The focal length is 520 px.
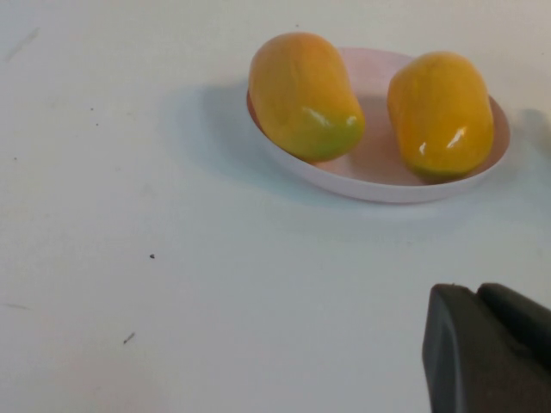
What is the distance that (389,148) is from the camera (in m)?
0.370

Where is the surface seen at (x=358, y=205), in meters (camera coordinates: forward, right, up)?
(0.326, 0.054, 0.008)

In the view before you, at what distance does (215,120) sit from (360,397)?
22.9 centimetres

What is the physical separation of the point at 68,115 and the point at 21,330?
0.183m

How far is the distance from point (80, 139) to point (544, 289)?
0.980ft

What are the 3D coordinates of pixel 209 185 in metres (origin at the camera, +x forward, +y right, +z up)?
(0.329, -0.040, 0.021)

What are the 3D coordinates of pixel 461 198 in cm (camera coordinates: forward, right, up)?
(34.0, 12.2, 1.3)

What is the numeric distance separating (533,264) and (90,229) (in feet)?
0.822

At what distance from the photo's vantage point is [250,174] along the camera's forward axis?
340mm

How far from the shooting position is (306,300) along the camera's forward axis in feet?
0.876

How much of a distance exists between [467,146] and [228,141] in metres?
0.157

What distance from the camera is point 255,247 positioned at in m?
0.292

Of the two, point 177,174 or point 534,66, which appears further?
point 534,66

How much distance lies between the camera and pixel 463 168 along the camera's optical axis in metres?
0.317

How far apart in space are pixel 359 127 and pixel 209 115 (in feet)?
0.419

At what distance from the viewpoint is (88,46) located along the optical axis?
45.2cm

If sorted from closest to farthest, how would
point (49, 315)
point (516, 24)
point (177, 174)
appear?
point (49, 315) → point (177, 174) → point (516, 24)

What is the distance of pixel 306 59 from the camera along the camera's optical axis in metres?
0.329

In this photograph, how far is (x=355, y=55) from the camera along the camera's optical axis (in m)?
0.440

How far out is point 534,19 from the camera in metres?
0.590

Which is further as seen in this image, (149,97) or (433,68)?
(149,97)

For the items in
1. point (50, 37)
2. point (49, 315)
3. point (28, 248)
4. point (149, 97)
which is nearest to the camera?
point (49, 315)

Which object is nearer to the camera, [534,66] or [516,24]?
[534,66]
